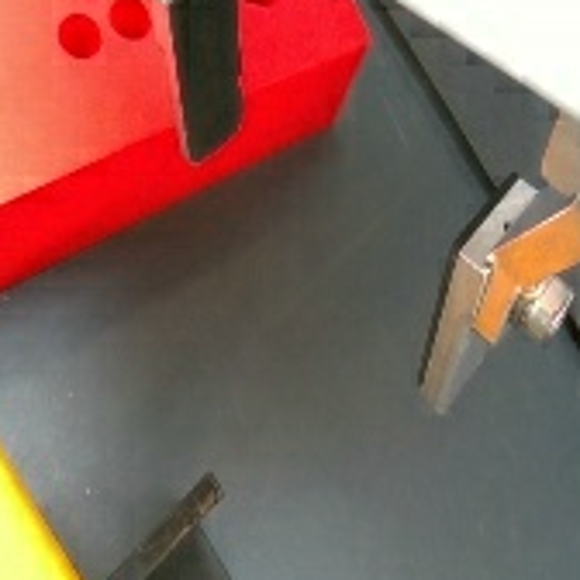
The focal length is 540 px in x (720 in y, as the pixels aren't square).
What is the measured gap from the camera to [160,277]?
240 millimetres

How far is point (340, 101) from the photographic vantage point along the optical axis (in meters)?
0.271

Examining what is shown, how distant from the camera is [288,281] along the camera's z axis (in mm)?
257

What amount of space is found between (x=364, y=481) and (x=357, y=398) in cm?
2.9

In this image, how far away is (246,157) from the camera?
25.9cm

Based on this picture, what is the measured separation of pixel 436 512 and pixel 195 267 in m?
0.140

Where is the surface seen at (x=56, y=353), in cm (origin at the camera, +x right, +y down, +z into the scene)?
(-9.5, 2.0, 21.8)

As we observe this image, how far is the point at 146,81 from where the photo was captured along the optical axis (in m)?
0.206

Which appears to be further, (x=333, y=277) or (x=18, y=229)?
(x=333, y=277)

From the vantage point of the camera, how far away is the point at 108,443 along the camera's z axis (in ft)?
0.702

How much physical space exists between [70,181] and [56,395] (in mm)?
66

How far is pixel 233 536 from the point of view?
217 mm

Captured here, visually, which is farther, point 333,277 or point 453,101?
point 453,101

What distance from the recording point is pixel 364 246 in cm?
27.4

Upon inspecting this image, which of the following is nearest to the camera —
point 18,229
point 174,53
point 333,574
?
point 174,53

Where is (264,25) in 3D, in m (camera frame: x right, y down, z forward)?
(-0.011, -0.082, 0.230)

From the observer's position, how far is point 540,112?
0.287 metres

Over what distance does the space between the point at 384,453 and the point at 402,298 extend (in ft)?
0.199

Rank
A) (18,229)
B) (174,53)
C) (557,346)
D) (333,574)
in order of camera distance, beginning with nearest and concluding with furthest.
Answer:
(174,53)
(18,229)
(333,574)
(557,346)

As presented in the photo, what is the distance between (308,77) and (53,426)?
0.496 feet

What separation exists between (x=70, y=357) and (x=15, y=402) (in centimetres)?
2.4

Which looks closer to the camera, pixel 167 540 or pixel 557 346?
pixel 167 540

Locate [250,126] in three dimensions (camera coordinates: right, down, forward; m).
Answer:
(-0.017, -0.053, 0.239)
